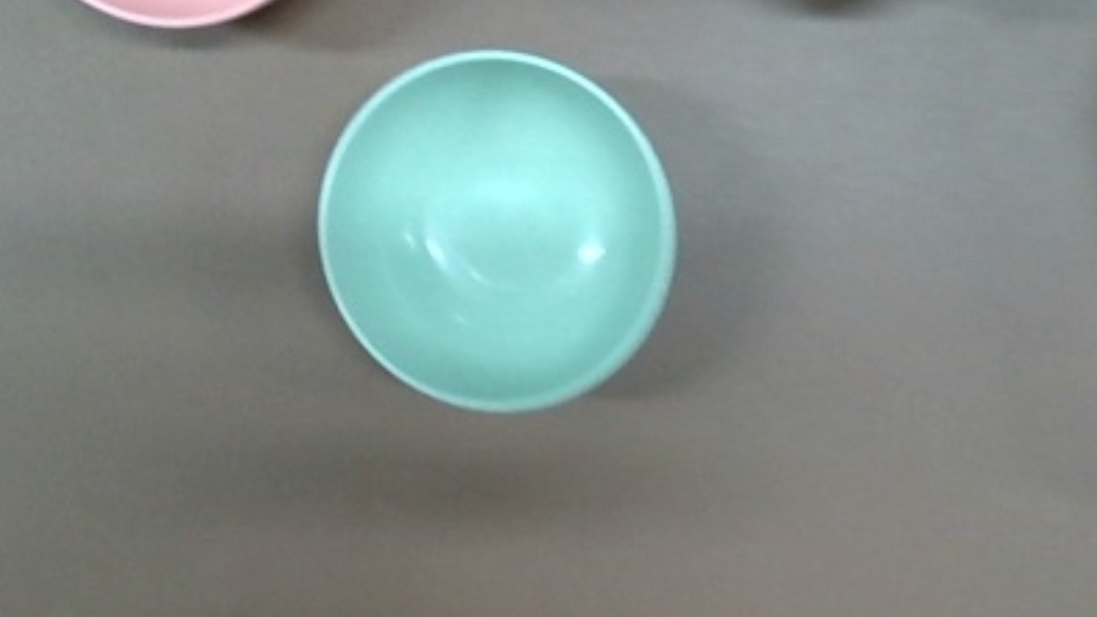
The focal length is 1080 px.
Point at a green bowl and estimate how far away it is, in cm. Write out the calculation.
Location: (495, 205)
Opposite edges: (496, 51), (496, 409)
Size in the image = 409 - 51 = 358 px
True size: about 13.9 cm
Depth = focal length * true size / size in the image = 1080 * 13.9 / 358 = 41.9 cm
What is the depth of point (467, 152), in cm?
44.6
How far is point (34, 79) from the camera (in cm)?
45.0
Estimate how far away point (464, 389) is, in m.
0.440
